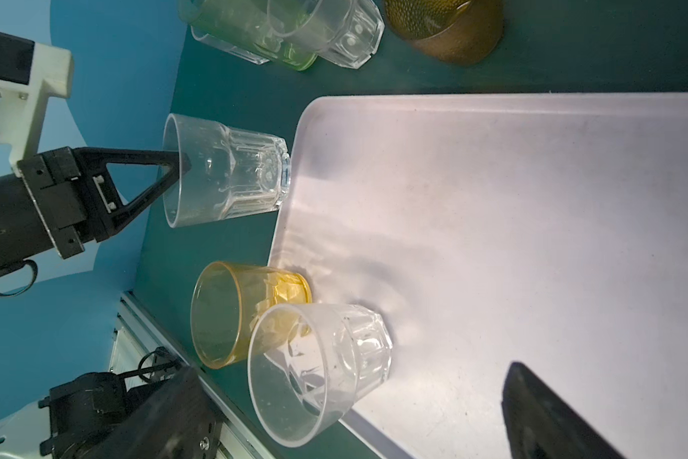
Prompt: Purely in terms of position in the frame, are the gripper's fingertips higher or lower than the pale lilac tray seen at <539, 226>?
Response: lower

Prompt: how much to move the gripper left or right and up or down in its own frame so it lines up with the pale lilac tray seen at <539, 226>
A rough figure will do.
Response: 130 millimetres right, 28 millimetres down

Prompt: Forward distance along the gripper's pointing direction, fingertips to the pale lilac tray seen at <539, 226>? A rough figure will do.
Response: about 133 millimetres

